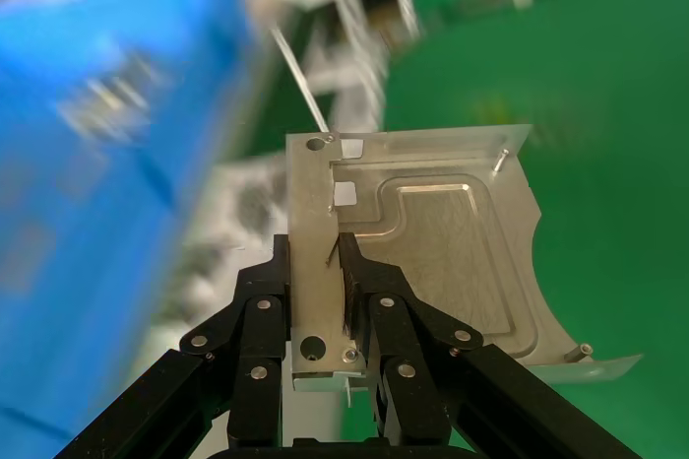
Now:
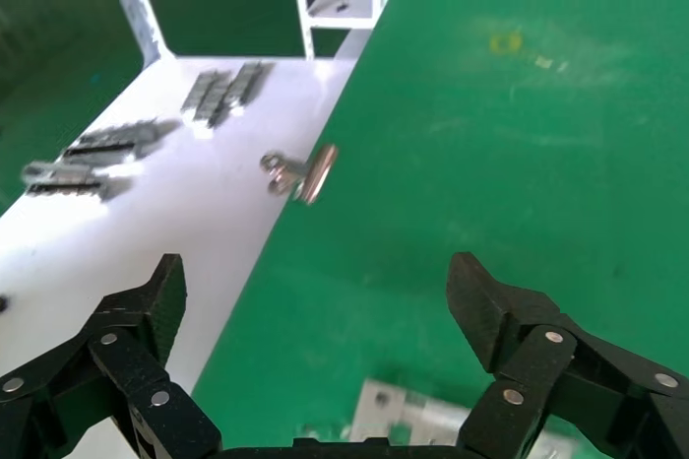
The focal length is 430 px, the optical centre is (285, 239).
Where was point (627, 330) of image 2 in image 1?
[654, 318]
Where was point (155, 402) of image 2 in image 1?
on the gripper
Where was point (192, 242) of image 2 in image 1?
hidden
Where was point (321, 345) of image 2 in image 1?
hidden
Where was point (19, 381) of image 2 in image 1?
on the gripper
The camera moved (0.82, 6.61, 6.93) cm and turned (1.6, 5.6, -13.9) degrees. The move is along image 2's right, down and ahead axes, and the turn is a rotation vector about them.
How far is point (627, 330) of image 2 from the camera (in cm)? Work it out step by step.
Match in image 1: (654, 318)
Lens distortion: small
Corrected for the turn = (654, 318) rotated by (-1.6, -5.6, 13.9) degrees = (561, 401)
Parallax in y = 401 - 330 = 71 px
Pixels from centre = 401 - 239 = 162 px
Depth = (focal length · move down - pixels from centre · move ahead) / parallax = (430 · 6.61 - 162 · 6.93) / 71 = (2842.3 - 1122.66) / 71 = 1719.64 / 71 = 24.2 cm
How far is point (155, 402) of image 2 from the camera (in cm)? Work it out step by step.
Match in image 1: it moves with the camera, so can't triangulate
Depth ≈ 8.7 cm
